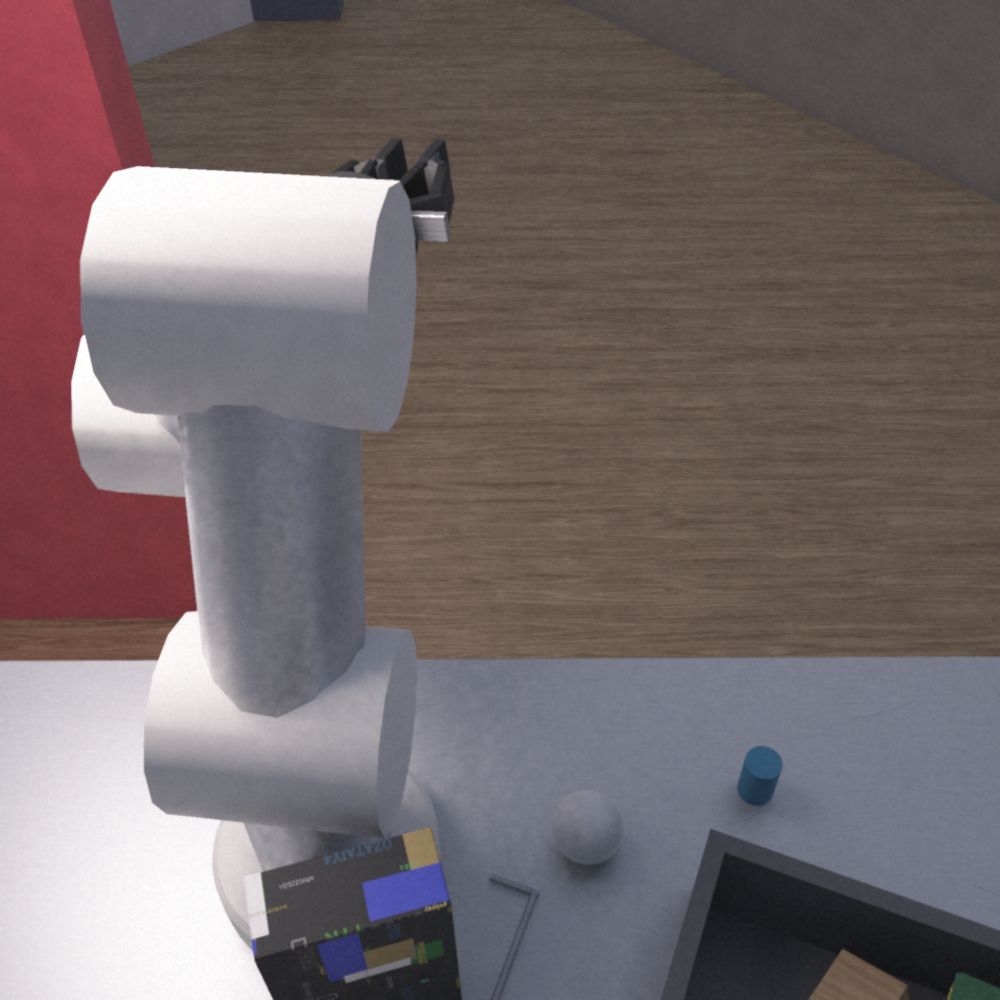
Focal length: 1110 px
Between the point at (x=611, y=617) and the cylinder @ (x=759, y=775), the one more in the foreground is the cylinder @ (x=759, y=775).
The depth of the point at (x=665, y=375) is 2.26 m.
The camera sees the point at (x=683, y=568) at a depth of 1.92 m.
